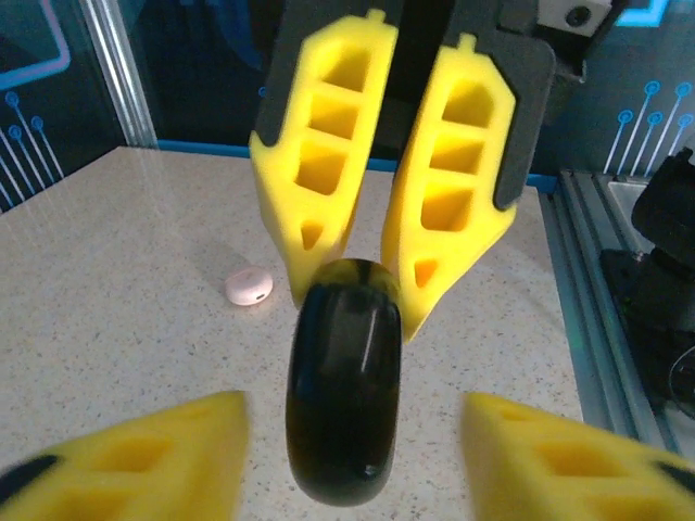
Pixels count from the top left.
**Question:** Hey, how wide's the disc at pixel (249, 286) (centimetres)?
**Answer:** ~4.6 centimetres

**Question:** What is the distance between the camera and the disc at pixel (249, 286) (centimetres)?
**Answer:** ~41.2 centimetres

